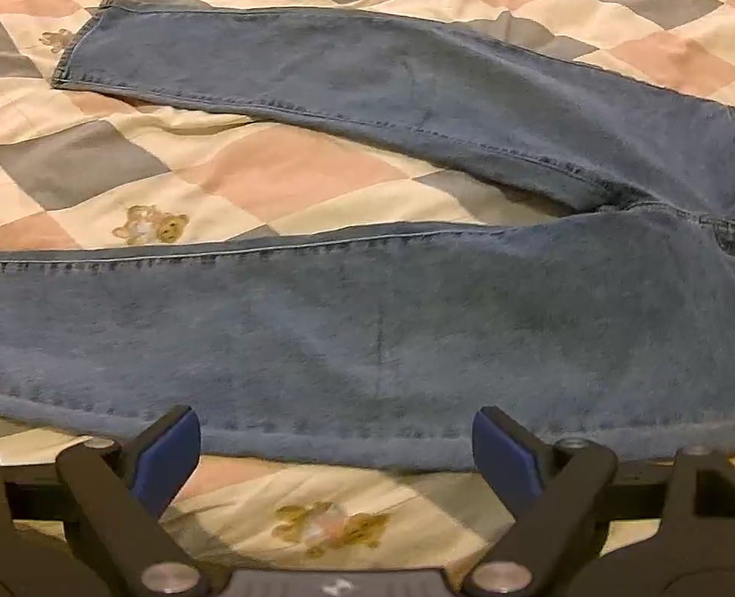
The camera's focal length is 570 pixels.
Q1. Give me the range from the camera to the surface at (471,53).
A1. 0.587 meters

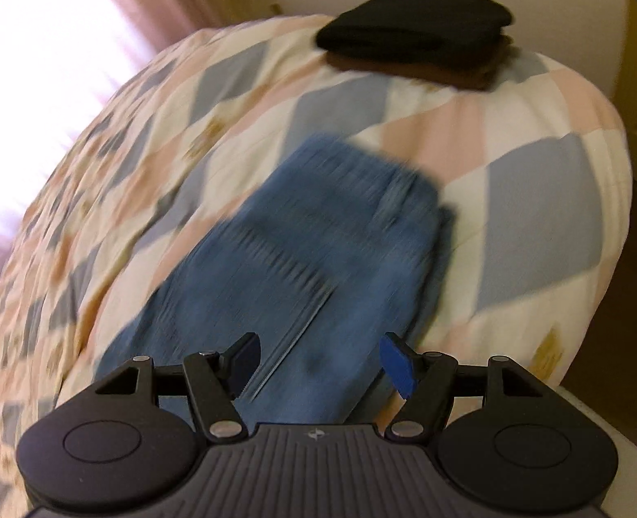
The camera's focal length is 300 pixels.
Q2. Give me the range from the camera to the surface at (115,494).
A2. 0.031 meters

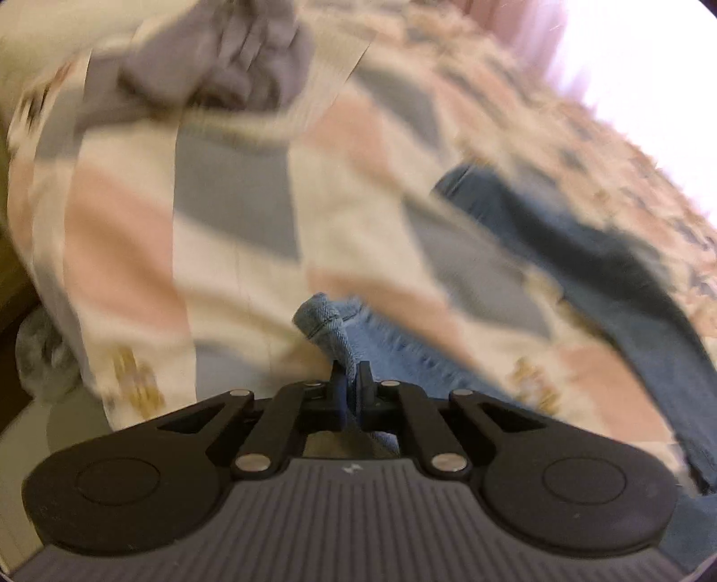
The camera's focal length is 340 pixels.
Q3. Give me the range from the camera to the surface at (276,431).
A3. 0.073 meters

